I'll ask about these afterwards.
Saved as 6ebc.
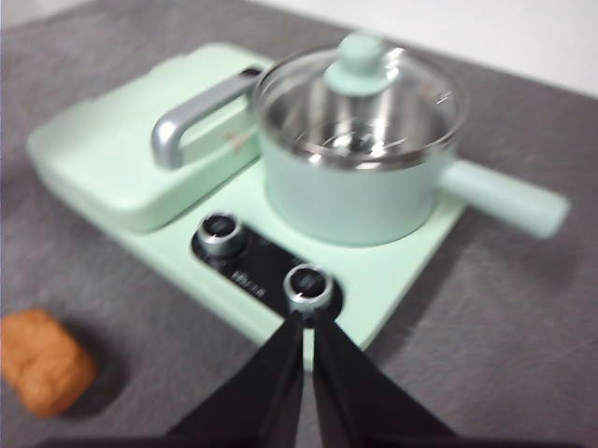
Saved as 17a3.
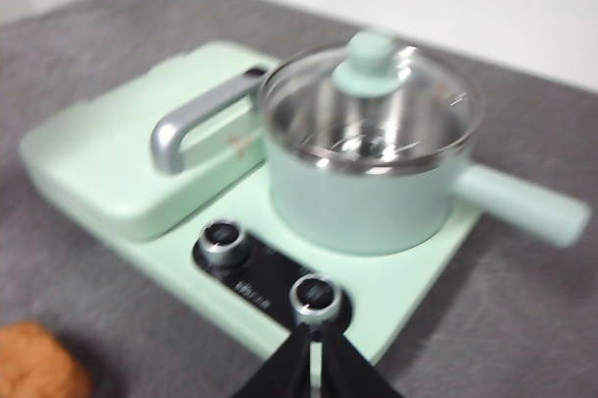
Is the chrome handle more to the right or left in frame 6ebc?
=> left
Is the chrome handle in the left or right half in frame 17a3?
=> left
